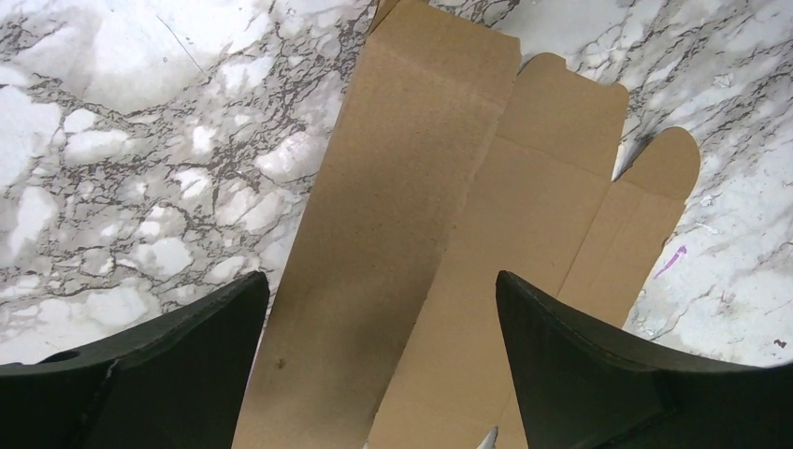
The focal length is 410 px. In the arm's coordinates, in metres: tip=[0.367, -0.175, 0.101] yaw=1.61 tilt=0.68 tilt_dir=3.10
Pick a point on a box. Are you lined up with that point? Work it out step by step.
Box: at (362, 376)
Where the gripper would land if it went straight down: (380, 280)
Gap right in the image: about -0.006 m
Gap up in the image: about -0.032 m
Image right, in the arm's axes = (cos(yaw), sin(yaw)) = (cos(1.61), sin(1.61)) = (-0.039, 0.999)
Image up, in the arm's axes = (-sin(yaw), cos(yaw)) = (-0.999, -0.039)
Move = gap right * image right + gap up * image up = -0.006 * (-0.039, 0.999) + (-0.032) * (-0.999, -0.039) = (0.032, -0.005) m
Goal = tip + move = (0.367, -0.175) + (0.032, -0.005) = (0.399, -0.180) m
Length of the move = sqrt(0.032^2 + (-0.005)^2) = 0.032 m
Lined up (within 0.02 m)? 0.032 >= 0.02, so no
